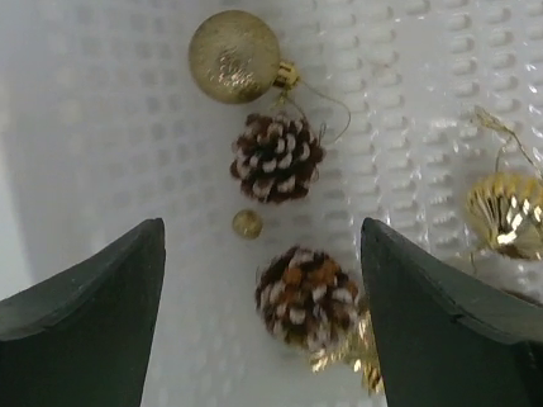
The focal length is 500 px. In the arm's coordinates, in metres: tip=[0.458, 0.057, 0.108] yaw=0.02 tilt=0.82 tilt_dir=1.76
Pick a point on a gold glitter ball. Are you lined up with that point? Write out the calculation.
Gold glitter ball: pixel (234, 56)
Going straight down, the gripper lands at: (289, 202)
Error right in the picture ≈ -0.019 m
Error up in the picture ≈ 0.059 m
Picture right, in the arm's axes = (cos(yaw), sin(yaw)) = (cos(0.02), sin(0.02)) = (1.000, 0.020)
Picture up, in the arm's axes = (-sin(yaw), cos(yaw)) = (-0.020, 1.000)
Move = error right × picture right + error up × picture up = -0.019 × (1.000, 0.020) + 0.059 × (-0.020, 1.000) = (-0.020, 0.059) m
Target = tip + move = (0.458, 0.057) + (-0.020, 0.059) = (0.438, 0.116) m
Distance to move = √((-0.020)² + 0.059²) = 0.062 m
Lined up (within 0.02 m)? 0.062 ≥ 0.02, so no
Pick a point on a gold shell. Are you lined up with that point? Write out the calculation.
Gold shell: pixel (517, 214)
Going straight down, the gripper lands at: (289, 202)
Error right in the picture ≈ 0.090 m
Error up in the picture ≈ -0.003 m
Picture right, in the arm's axes = (cos(yaw), sin(yaw)) = (cos(0.02), sin(0.02)) = (1.000, 0.020)
Picture up, in the arm's axes = (-sin(yaw), cos(yaw)) = (-0.020, 1.000)
Move = error right × picture right + error up × picture up = 0.090 × (1.000, 0.020) + (-0.003) × (-0.020, 1.000) = (0.090, -0.001) m
Target = tip + move = (0.458, 0.057) + (0.090, -0.001) = (0.548, 0.056) m
Distance to move = √(0.090² + (-0.001)²) = 0.090 m
Lined up (within 0.02 m)? 0.090 ≥ 0.02, so no
